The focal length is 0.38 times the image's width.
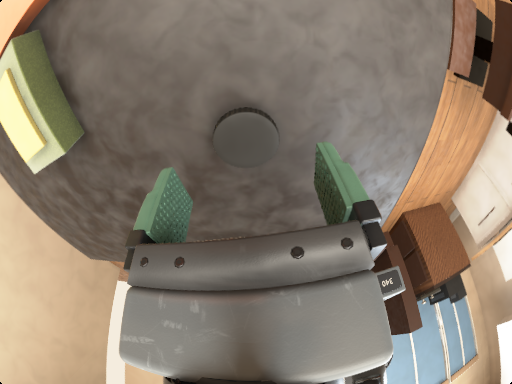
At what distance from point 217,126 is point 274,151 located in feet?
0.213

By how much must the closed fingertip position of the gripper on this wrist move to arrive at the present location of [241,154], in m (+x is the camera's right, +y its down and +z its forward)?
(-0.009, -0.028, 0.069)

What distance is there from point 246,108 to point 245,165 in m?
0.065

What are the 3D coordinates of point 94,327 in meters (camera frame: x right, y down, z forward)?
(-2.581, 2.165, 1.725)

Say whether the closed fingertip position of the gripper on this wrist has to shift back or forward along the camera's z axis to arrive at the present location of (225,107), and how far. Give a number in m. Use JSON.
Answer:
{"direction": "forward", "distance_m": 0.041}

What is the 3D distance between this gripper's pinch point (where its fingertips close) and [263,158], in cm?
8.0

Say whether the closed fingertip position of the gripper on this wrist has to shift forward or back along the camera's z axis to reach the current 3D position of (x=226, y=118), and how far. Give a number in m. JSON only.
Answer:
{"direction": "forward", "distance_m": 0.037}

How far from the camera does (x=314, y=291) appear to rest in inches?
1.99

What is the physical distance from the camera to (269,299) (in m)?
0.051

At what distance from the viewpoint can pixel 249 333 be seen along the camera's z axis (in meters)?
0.045

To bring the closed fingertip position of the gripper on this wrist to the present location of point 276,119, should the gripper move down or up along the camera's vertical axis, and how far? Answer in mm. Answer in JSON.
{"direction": "up", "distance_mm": 62}

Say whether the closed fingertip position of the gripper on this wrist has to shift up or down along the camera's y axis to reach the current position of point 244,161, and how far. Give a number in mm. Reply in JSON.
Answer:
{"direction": "up", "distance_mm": 22}

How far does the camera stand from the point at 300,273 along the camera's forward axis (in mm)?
56

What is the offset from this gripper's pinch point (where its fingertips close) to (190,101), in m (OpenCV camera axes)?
(-0.057, -0.076, 0.033)

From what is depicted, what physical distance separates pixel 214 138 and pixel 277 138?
0.063 meters

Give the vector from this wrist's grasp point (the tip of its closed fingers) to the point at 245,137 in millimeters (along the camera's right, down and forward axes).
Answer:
(-4, -42, 54)

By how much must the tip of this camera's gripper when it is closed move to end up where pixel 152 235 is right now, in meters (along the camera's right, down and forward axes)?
(-0.047, 0.034, -0.043)

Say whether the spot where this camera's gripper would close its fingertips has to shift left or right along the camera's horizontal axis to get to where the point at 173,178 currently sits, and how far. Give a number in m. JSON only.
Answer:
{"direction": "left", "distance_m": 0.049}

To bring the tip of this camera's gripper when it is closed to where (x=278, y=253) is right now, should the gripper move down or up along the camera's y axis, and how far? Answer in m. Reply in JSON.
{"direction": "down", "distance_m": 0.032}

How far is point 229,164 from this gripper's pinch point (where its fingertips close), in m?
0.084
